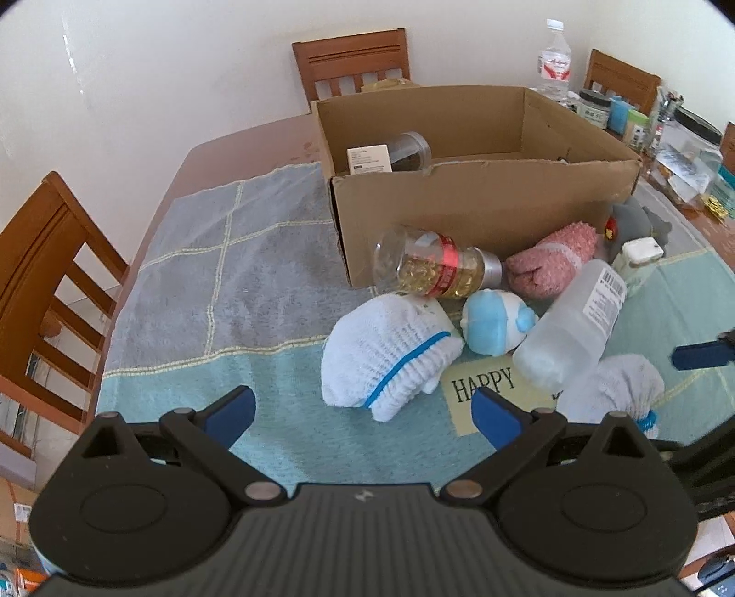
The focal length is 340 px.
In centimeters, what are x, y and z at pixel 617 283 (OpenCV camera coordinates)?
(17.3, -1.8, 18.6)

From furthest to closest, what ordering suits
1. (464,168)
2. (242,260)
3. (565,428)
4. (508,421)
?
(242,260), (464,168), (508,421), (565,428)

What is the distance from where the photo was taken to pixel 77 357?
1.222m

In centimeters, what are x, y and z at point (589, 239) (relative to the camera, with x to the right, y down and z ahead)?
(18.2, -5.6, 22.8)

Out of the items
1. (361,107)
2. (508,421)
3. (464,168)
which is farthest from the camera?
(361,107)

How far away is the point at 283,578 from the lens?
37mm

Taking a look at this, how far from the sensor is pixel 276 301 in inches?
11.13

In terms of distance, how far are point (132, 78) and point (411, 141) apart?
1102mm

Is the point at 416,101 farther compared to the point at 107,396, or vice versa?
the point at 416,101

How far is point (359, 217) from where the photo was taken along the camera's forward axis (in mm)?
230

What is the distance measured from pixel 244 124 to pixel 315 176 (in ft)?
2.817

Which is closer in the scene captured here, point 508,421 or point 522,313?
point 508,421

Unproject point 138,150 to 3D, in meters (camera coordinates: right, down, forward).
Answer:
(-0.833, -0.585, 0.967)

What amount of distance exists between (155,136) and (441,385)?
1.277m

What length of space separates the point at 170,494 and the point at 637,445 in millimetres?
111

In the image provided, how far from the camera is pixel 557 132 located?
325 millimetres

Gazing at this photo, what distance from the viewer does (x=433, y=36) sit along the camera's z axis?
904 mm

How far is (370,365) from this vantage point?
0.620ft

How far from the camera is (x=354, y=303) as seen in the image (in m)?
0.276

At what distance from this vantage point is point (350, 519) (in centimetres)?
5.2

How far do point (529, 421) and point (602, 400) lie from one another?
11.7 centimetres

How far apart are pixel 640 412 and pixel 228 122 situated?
4.234ft
